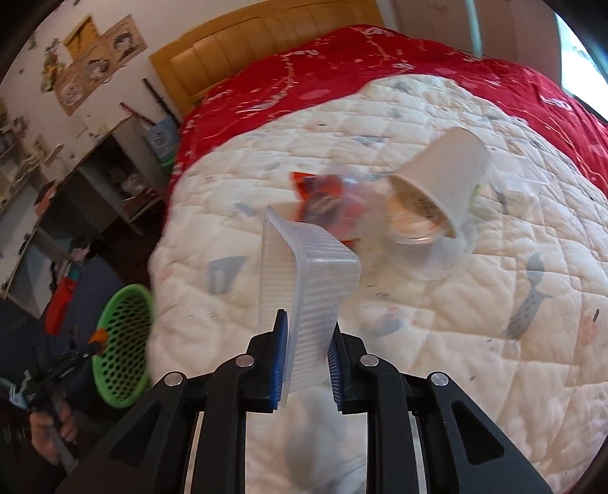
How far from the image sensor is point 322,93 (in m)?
0.53

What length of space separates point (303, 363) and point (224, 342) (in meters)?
0.11

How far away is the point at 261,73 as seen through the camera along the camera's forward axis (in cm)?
96.4

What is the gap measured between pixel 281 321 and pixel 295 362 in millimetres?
20

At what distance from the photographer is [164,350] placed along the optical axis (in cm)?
19.5

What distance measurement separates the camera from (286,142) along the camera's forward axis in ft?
1.19

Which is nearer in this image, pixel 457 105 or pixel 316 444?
pixel 316 444

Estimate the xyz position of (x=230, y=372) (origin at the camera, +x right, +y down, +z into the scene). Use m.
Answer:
(-0.024, 0.038, 0.069)

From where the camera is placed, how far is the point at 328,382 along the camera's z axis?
14.2 centimetres

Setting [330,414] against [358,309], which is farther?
[358,309]

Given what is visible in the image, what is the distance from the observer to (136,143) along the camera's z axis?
111.6cm

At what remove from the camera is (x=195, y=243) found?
261mm

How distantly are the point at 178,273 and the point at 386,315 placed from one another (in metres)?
0.22

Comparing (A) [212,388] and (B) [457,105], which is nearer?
(A) [212,388]

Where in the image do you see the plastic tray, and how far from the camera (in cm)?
(310, 274), 8.0 cm

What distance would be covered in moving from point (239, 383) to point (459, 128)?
0.768 ft

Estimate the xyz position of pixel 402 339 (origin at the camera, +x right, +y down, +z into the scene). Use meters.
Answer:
(0.070, 0.057, 0.148)

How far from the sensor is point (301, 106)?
1.642ft
